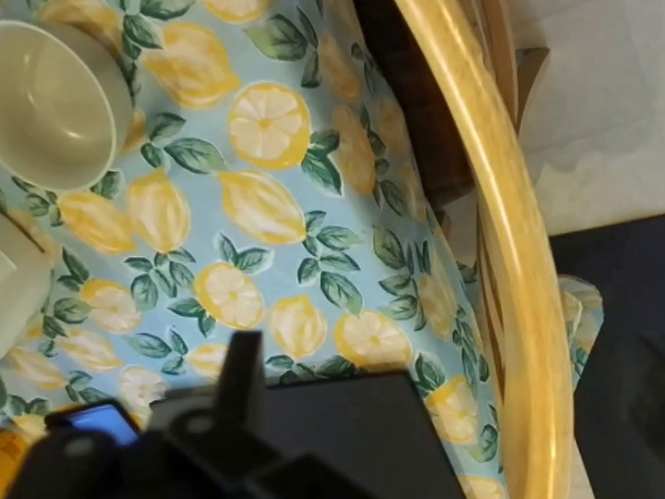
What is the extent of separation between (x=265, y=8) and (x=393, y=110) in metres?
0.246

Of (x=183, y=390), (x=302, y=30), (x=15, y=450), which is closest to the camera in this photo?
(x=302, y=30)

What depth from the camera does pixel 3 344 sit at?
0.700m

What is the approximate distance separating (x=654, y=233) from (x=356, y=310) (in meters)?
0.929

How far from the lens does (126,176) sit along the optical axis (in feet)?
2.141

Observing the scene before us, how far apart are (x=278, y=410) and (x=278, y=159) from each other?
29.9 cm

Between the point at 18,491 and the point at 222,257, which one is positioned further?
the point at 222,257

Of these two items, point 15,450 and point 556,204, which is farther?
point 556,204

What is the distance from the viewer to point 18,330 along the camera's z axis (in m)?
0.727

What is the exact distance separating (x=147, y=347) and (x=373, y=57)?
0.438 metres

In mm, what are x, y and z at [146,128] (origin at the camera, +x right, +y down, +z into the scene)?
(-168, -108, 612)

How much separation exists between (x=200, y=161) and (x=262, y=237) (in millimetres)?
91

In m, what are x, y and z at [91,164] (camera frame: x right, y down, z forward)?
(-0.213, -0.075, 0.599)

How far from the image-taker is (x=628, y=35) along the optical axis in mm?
1173

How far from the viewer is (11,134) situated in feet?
2.002

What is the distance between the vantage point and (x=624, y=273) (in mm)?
1421

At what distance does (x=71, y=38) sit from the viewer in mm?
542

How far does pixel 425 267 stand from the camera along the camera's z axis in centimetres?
70.4

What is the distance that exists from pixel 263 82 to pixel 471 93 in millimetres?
272

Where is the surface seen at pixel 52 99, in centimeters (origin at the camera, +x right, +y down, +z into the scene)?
(-25.5, -13.6, 61.9)

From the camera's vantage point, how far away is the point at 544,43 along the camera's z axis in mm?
1227

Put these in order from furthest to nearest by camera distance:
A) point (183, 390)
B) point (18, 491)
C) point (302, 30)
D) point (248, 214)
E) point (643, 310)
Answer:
point (643, 310)
point (183, 390)
point (248, 214)
point (302, 30)
point (18, 491)

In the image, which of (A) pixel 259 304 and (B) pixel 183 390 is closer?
(A) pixel 259 304
